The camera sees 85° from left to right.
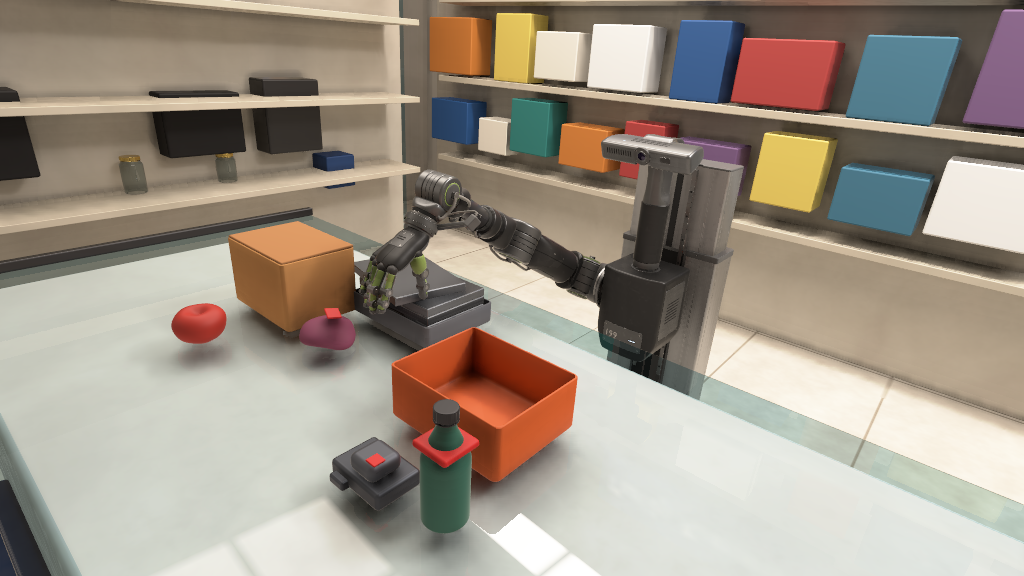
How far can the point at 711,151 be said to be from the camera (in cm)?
256.3

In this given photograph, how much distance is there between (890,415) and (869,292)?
557 millimetres

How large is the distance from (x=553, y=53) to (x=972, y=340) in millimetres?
2327

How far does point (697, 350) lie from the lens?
4.689 ft

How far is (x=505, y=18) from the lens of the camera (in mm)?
3130

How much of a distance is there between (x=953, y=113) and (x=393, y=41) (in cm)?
279.2

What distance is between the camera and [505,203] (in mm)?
3769

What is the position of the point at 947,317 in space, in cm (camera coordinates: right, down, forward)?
(181.2, 12.3, 231.4)

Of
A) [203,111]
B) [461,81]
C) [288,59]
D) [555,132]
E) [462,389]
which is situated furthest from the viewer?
[461,81]

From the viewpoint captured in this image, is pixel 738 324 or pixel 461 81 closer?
pixel 738 324

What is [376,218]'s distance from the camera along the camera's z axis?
11.840 ft

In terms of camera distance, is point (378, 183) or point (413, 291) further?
point (378, 183)

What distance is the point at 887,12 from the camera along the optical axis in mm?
2181

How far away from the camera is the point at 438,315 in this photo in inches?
41.63

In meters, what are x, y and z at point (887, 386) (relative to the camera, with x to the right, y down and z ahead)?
(1.641, 0.430, 2.430)

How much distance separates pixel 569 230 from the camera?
3.476 metres

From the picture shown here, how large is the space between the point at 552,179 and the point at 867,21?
63.14 inches

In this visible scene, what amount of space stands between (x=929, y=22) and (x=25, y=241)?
3683 millimetres

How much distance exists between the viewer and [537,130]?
317.7cm

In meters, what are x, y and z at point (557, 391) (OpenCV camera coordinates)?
(0.064, 0.145, 0.782)

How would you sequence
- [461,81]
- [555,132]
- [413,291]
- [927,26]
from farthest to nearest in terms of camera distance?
[461,81] → [555,132] → [927,26] → [413,291]

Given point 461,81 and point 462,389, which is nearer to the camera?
point 462,389

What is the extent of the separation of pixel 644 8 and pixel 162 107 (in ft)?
7.399
